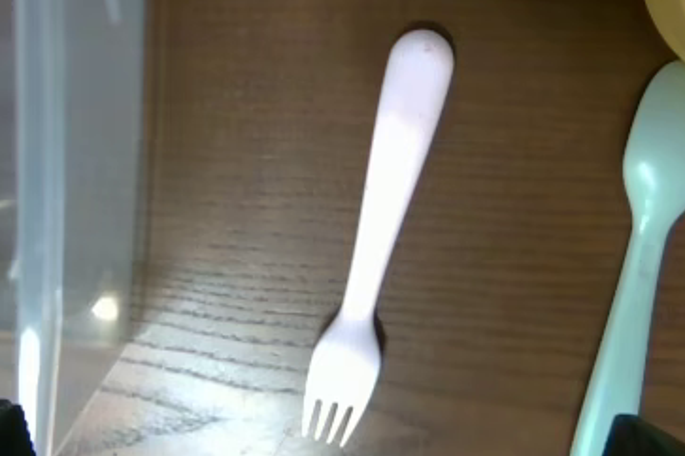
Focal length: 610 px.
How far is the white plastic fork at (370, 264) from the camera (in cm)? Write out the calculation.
Actual size ≈ 15.7 cm
Edges: (326, 441), (429, 31)
Size in the image = √((429 - 326)² + (441 - 31)²) = 423 px
Distance from the camera = focal length · actual size / size in the image = 610 · 15.7 / 423 = 22.6 cm
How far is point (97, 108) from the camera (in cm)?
22.0
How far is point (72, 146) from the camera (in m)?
0.224
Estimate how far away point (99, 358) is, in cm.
24.2
